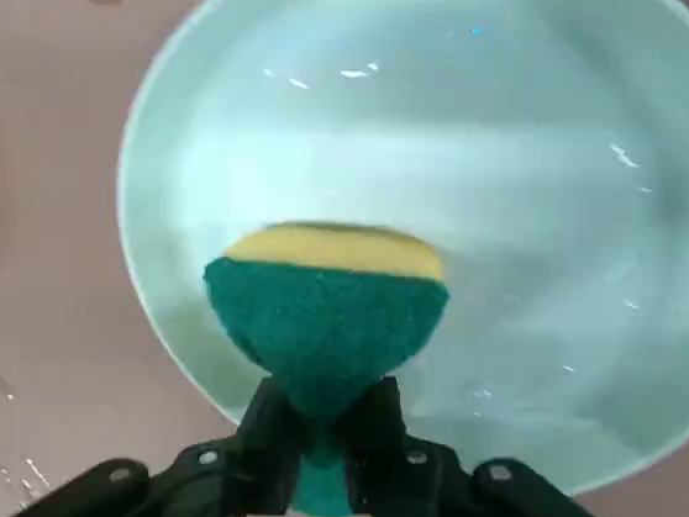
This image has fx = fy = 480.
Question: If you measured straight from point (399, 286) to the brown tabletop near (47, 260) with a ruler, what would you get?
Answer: ~6.2 in

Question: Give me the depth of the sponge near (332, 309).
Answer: That's 5.1 in.

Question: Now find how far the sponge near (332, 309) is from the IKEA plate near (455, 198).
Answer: That's roughly 1.9 in.

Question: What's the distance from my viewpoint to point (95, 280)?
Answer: Estimated at 7.9 in.

